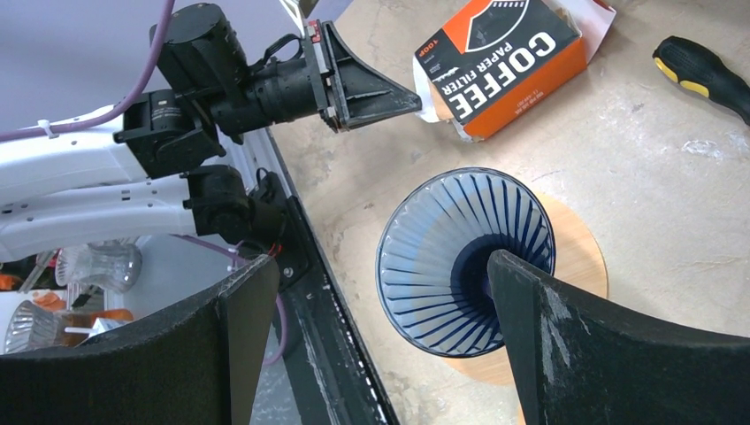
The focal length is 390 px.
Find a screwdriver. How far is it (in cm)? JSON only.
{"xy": [688, 62], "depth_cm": 30.8}
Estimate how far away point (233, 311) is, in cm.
10.1
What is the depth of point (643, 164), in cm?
33.2
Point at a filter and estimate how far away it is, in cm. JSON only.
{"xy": [472, 214], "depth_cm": 22.4}
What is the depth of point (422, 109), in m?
0.431
